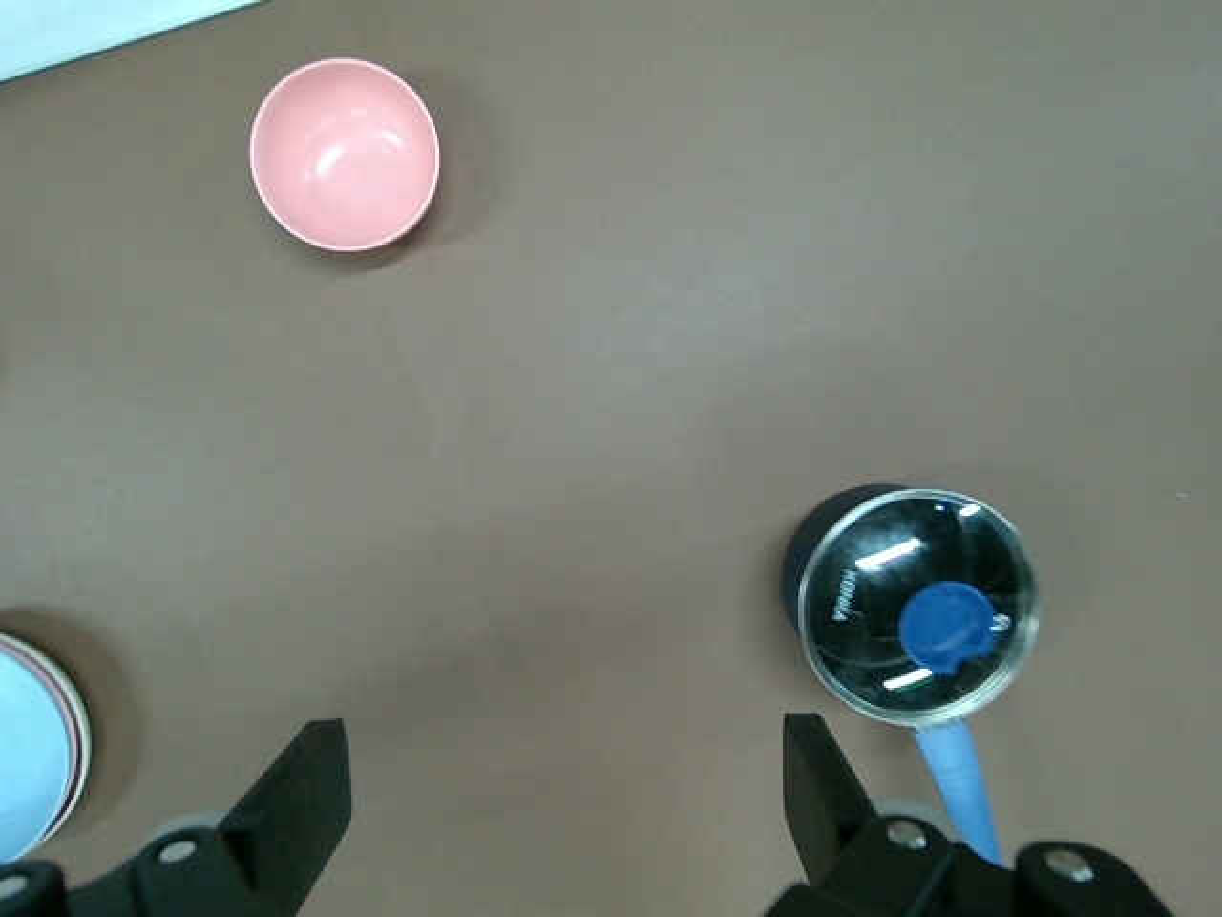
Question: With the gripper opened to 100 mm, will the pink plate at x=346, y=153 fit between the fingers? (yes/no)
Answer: No

